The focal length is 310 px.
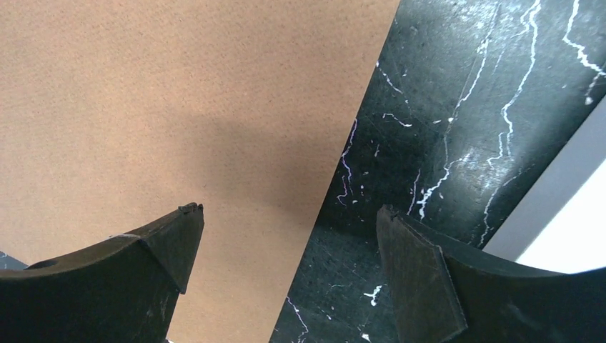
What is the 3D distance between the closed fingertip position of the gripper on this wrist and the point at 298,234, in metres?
0.033

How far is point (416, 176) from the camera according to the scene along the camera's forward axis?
146mm

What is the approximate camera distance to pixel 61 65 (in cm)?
18.1

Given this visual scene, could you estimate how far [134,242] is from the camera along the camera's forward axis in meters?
0.092

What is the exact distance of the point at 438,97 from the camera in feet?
0.428

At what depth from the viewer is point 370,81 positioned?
13.6 centimetres

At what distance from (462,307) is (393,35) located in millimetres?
104

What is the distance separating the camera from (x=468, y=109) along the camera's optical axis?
5.07 inches

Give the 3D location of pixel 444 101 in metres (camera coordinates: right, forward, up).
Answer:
(0.060, 0.130, 0.031)

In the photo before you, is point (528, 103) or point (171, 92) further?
point (171, 92)

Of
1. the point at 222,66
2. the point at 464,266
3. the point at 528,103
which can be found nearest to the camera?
the point at 464,266

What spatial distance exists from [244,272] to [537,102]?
0.588 ft

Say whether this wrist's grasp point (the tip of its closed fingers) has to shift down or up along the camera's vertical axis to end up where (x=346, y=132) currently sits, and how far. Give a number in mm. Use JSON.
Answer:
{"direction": "up", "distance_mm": 38}

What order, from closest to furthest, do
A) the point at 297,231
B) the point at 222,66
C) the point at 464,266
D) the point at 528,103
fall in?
the point at 464,266
the point at 528,103
the point at 222,66
the point at 297,231

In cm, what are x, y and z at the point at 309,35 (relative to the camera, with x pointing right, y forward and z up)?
(0.2, 13.6, 6.1)

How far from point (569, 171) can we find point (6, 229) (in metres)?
0.390

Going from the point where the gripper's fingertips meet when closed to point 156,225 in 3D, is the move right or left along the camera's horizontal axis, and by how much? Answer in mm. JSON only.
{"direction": "left", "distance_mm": 45}

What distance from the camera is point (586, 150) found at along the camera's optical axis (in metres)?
0.110

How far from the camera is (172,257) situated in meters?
0.114

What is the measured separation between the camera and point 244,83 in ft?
0.502

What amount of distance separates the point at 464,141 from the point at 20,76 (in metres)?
0.261

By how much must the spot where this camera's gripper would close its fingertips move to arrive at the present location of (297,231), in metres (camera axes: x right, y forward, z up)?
(0.004, 0.028, -0.015)

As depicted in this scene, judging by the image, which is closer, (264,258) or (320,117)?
(320,117)

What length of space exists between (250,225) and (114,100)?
10.8 cm

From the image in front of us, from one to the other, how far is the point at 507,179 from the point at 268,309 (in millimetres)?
162

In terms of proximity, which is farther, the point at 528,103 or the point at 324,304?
the point at 324,304

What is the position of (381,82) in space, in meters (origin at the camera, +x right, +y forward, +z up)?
(0.034, 0.135, 0.040)
